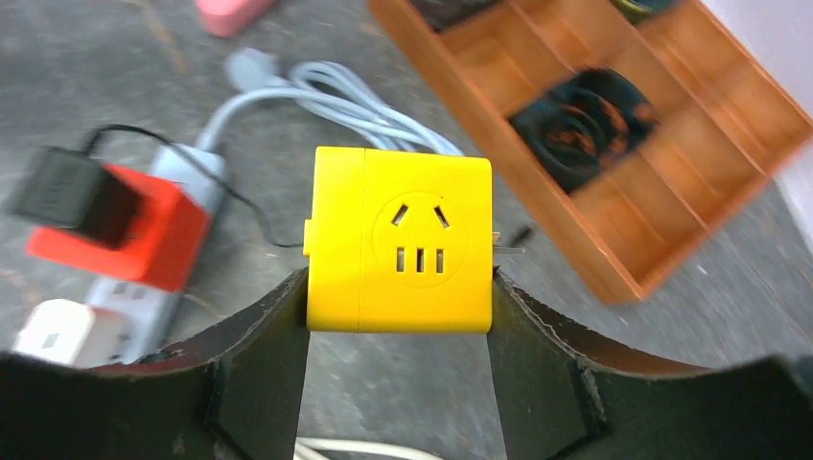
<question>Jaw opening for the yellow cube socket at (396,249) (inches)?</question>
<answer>2.3 in</answer>
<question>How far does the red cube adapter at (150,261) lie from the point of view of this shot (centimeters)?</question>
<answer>22.7 cm</answer>
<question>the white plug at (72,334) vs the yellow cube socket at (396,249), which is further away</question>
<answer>the white plug</answer>
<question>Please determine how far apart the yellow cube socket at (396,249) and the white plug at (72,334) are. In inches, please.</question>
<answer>8.1 in</answer>
